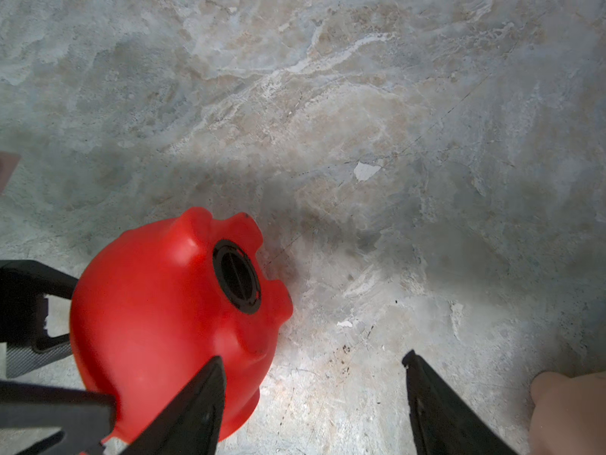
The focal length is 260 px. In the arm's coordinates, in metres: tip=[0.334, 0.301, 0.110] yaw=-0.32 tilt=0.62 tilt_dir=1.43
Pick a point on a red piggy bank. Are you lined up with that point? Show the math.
Red piggy bank: pixel (175, 300)
Going straight down, the gripper lands at: (327, 316)
Offset right in the picture ≈ -0.062 m
Offset up in the picture ≈ 0.021 m
Picture right, in the arm's axes = (cos(yaw), sin(yaw)) = (cos(-0.32), sin(-0.32)) = (0.949, -0.315)
Picture up, in the arm's axes = (-sin(yaw), cos(yaw)) = (0.315, 0.949)
Move = offset right × picture right + offset up × picture up = -0.062 × (0.949, -0.315) + 0.021 × (0.315, 0.949) = (-0.052, 0.039) m
Goal = tip + move = (0.334, 0.301) + (-0.052, 0.039) = (0.282, 0.340) m
Length of the move = √((-0.052)² + 0.039²) = 0.065 m
Lined up (within 0.02 m)? 0.065 ≥ 0.02, so no
